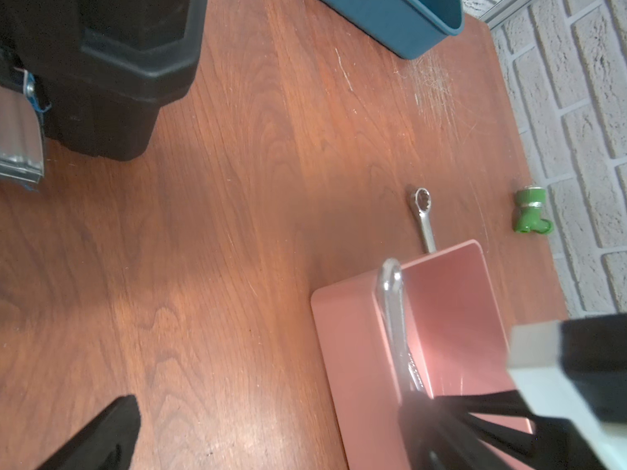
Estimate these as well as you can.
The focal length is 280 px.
For the arm to point straight at the blue tub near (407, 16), its up/down shift in the gripper's own frame is 16.1 centimeters up.
In the photo, the blue tub is found to the right of the gripper.
